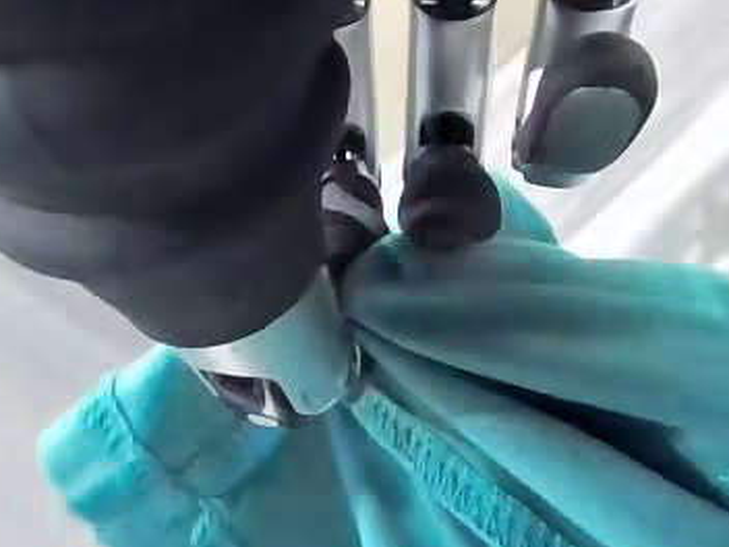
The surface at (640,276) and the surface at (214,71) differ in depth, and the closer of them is the surface at (214,71).
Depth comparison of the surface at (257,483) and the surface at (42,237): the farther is the surface at (257,483).
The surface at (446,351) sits 0.097 m from the camera.
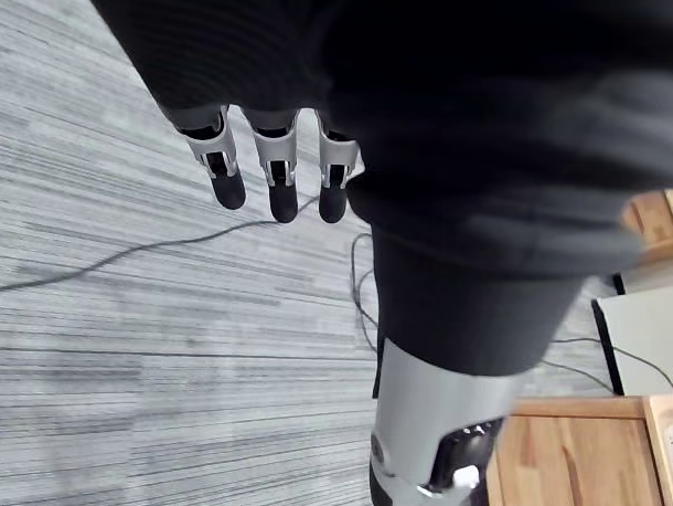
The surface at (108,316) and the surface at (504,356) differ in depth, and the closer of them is the surface at (504,356).
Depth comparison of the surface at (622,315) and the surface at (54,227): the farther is the surface at (622,315).
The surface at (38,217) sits 0.512 m from the camera.
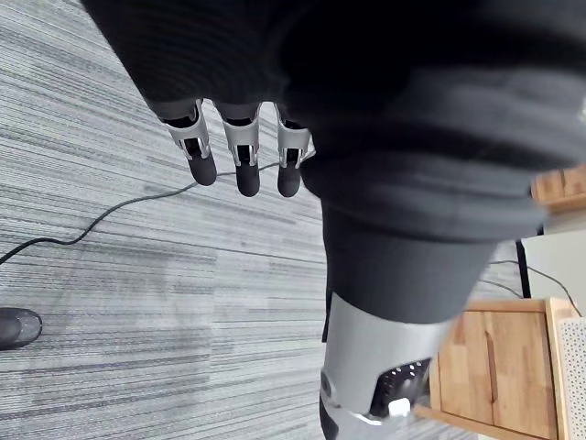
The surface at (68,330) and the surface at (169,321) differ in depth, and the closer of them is the surface at (68,330).
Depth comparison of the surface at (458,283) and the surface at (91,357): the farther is the surface at (91,357).
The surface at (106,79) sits 0.604 m from the camera.
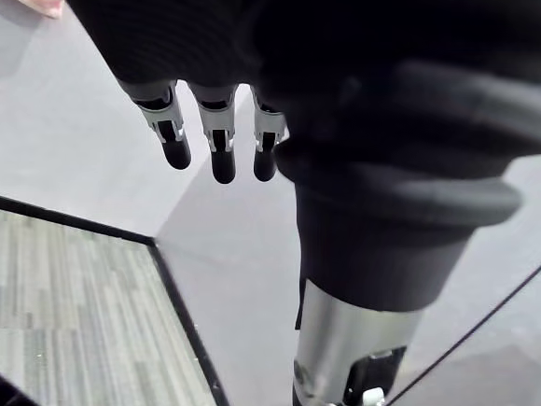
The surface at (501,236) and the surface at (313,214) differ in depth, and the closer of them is the surface at (313,214).
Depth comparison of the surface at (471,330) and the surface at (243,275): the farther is the surface at (243,275).
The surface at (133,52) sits 0.069 m from the camera.
